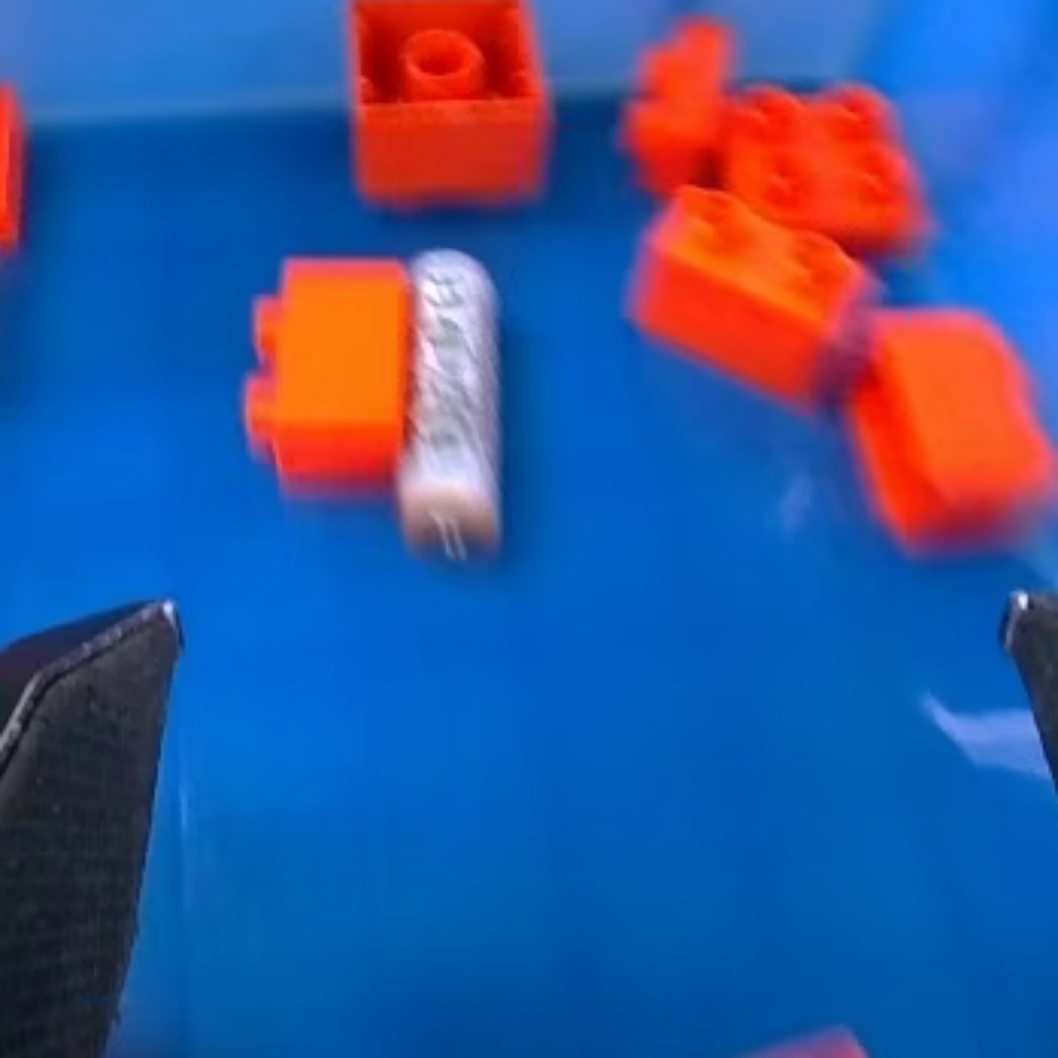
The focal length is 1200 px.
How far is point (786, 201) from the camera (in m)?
0.197
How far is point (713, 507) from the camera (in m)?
0.181
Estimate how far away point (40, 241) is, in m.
0.204
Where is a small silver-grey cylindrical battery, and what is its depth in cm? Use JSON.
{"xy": [453, 462], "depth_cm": 17.2}
